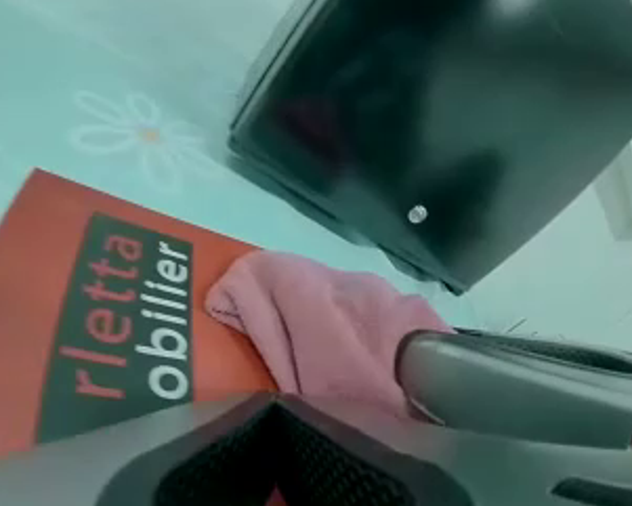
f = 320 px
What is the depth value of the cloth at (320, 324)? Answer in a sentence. Its depth is about 13.7 centimeters.
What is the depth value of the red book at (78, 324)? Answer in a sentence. Its depth is about 9.2 centimeters.
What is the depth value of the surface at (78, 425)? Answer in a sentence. Its depth is about 7.3 centimeters.
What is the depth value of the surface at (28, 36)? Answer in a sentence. Its depth is about 21.2 centimeters.
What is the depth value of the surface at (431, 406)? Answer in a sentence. Its depth is about 10.2 centimeters.
